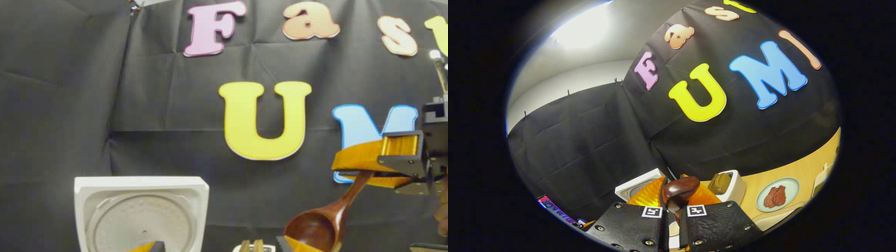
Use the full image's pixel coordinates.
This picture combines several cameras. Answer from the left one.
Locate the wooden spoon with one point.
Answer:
(322, 223)

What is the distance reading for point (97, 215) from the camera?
346 mm

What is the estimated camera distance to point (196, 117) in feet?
3.28

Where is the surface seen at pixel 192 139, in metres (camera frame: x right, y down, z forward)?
(-0.127, 0.063, 0.981)

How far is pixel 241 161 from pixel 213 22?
2.478 ft

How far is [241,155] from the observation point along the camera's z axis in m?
0.93

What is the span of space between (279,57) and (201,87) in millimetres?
363

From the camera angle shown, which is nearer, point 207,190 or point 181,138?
point 207,190

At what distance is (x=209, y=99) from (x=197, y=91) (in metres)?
0.07

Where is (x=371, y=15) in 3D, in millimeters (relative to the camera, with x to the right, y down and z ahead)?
(699, -598, 892)

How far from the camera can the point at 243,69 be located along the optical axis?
1012 millimetres

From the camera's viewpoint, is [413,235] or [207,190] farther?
[413,235]

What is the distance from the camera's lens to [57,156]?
2.493 feet

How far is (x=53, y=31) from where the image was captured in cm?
73.5

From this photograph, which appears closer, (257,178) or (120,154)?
(257,178)

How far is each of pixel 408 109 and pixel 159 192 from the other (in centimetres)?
95.2

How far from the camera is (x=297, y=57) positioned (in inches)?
37.86

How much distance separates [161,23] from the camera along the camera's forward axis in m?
1.16
